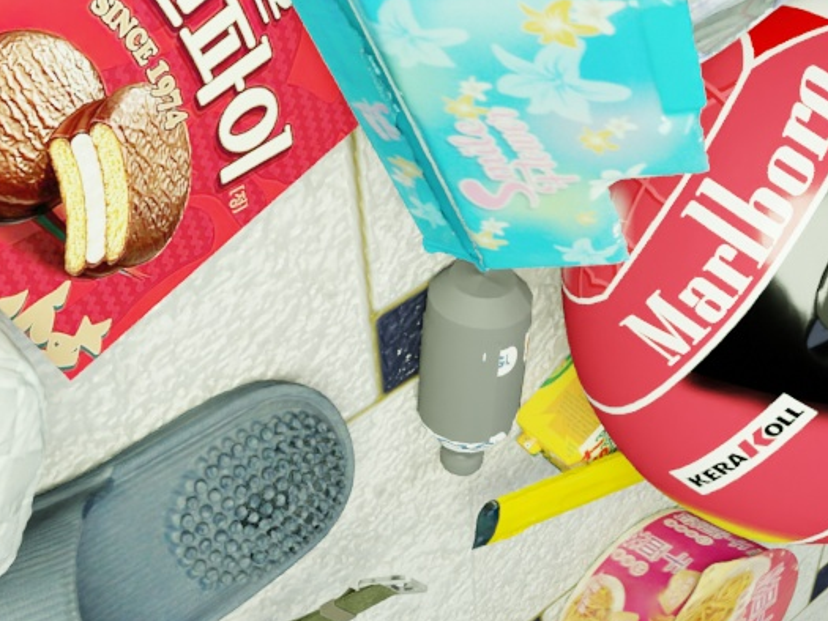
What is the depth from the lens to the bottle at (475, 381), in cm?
63.7
